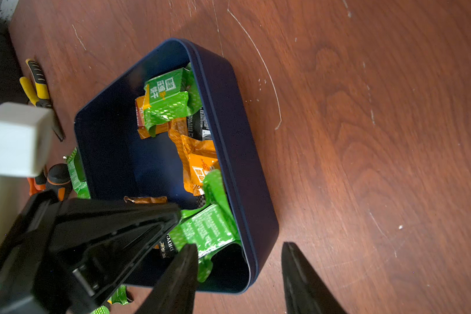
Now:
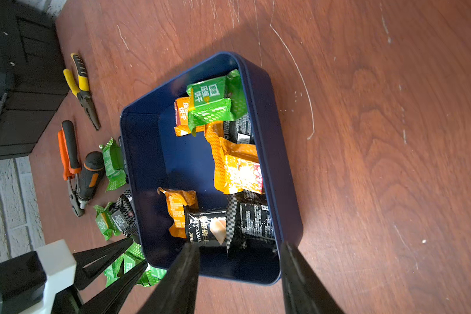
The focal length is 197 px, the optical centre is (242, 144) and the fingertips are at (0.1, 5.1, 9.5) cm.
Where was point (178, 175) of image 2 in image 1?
[147, 181]
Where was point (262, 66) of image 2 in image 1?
[223, 55]
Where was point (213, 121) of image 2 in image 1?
[173, 118]
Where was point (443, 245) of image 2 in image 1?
[420, 229]
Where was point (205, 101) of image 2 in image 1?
[160, 96]
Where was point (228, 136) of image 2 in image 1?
[193, 134]
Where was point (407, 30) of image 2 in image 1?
[367, 2]
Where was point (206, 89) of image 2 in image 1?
[162, 83]
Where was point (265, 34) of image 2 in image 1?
[223, 20]
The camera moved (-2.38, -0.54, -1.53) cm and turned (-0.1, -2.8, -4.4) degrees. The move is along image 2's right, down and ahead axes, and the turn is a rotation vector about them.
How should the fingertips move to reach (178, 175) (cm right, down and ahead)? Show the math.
Match in image 1: (147, 181)
Lens distortion: small
With the camera's turn undone = (147, 181) rotated by (0.1, 2.8, 4.4) degrees = (156, 173)
Disparity in x = 156 - 178 = -22 px
Pixels from centre = 156 - 242 = -86 px
Depth = (focal length · move right - pixels from centre · move ahead) / disparity = (197 · (-2.38) - (-86) · (-1.53)) / (-22) = (-468.86 - 131.58) / (-22) = -600.44 / (-22) = 27.3 cm
Right of the camera ≈ -8.9 cm
Down from the camera ≈ 4.0 cm
Offset = (right, down, depth) - fingertips = (-8.9, 4.0, 27.3) - (0.1, 5.1, 9.5) = (-9.0, -1.1, 17.8) cm
Is that point where the fingertips would close? no
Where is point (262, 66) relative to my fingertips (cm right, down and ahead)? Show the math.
Match in image 1: (223, 55)
Lens distortion: small
With the camera's turn undone = (223, 55) rotated by (0.1, 2.8, 4.4) degrees = (240, 54)
Disparity in x = 240 - 262 = -22 px
Pixels from centre = 240 - 242 = -2 px
Depth = (focal length · move right - pixels from centre · move ahead) / disparity = (197 · (-2.38) - (-2) · (-1.53)) / (-22) = (-468.86 - 3.06) / (-22) = -471.92 / (-22) = 21.5 cm
Right of the camera ≈ 2.2 cm
Down from the camera ≈ -7.9 cm
Offset = (right, down, depth) - fingertips = (2.2, -7.9, 21.5) - (0.1, 5.1, 9.5) = (2.1, -13.0, 12.0) cm
Is that point where the fingertips would close? no
